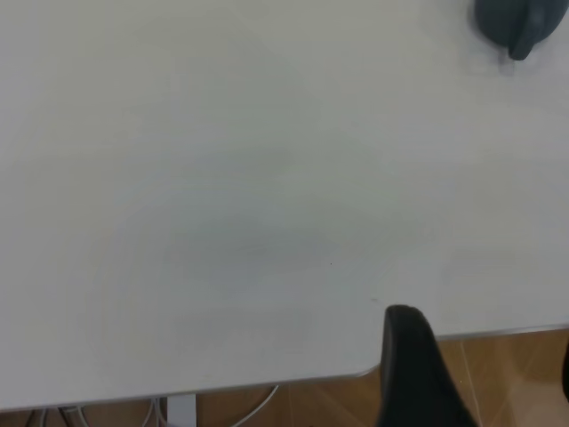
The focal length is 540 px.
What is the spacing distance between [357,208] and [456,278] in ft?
0.35

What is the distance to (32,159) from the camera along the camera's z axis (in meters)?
0.53

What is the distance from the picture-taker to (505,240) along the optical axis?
49.4 centimetres

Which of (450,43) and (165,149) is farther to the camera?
(450,43)

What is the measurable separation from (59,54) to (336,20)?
0.976 feet

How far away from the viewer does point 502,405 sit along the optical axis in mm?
1337

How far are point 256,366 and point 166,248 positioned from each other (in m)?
0.13

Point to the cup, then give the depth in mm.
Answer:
(520,27), 537 mm

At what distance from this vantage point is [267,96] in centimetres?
55.8

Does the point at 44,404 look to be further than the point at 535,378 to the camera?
No

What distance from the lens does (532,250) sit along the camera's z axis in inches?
19.31

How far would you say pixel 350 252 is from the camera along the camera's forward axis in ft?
1.60

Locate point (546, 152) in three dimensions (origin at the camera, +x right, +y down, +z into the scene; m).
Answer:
(0.248, -0.065, 0.533)

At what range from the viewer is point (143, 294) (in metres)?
0.47

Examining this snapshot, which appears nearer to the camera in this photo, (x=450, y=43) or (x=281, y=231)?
(x=281, y=231)

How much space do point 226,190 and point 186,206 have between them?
4.0cm

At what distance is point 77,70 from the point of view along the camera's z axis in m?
0.57

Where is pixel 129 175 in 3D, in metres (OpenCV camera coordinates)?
(-0.153, -0.042, 0.519)
